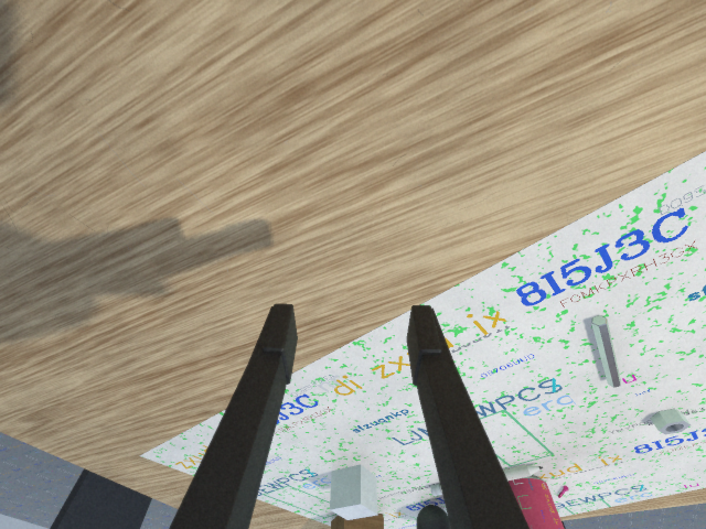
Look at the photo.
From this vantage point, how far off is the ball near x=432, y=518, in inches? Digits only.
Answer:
15.2
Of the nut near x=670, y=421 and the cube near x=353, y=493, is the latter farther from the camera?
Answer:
yes
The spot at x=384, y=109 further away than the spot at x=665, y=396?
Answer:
no
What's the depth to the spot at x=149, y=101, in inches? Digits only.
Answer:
5.4
